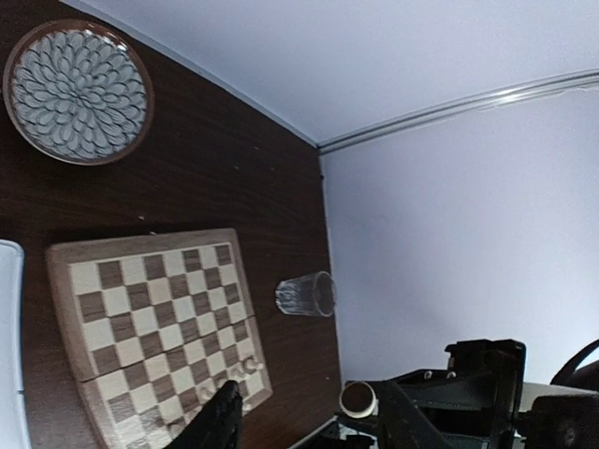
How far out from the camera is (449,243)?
0.70 m

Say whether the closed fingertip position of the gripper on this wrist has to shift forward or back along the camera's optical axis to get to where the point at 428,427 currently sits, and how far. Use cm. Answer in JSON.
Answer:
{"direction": "back", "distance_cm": 3.0}

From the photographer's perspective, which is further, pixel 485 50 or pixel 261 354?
pixel 485 50

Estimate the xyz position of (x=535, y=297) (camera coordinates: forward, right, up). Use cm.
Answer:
(57.6, 51.5, -14.6)

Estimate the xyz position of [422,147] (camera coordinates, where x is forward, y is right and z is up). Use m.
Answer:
(0.771, 0.300, 0.226)

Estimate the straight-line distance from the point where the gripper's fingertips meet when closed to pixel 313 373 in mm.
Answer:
595

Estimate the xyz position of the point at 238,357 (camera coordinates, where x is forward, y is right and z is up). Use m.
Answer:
(0.438, -0.104, -0.185)

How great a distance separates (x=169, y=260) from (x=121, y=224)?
78 mm

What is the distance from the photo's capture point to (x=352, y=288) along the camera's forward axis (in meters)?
0.82

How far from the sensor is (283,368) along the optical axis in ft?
1.83

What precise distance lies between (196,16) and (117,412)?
0.56 meters

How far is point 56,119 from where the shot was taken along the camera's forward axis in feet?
0.89

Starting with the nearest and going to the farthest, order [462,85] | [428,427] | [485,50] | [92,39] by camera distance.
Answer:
[428,427], [92,39], [485,50], [462,85]

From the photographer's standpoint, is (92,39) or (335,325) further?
(335,325)

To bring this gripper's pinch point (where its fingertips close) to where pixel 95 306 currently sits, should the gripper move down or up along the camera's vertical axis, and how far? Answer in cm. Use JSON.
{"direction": "down", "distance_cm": 2.4}

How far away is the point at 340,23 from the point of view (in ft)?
1.51

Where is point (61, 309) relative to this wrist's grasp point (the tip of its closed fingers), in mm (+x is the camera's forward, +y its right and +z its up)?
(150, -248, -23)

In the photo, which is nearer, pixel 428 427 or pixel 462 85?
pixel 428 427

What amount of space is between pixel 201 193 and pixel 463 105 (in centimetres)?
66.8

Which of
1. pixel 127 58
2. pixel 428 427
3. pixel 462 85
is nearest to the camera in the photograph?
pixel 428 427

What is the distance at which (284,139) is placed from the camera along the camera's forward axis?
71.7 centimetres

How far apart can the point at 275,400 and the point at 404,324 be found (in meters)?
0.38

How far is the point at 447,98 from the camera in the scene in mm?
696

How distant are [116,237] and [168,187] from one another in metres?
0.11

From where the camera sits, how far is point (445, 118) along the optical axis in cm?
74.2

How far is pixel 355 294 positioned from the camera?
2.675 feet

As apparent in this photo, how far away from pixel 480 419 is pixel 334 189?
792 mm
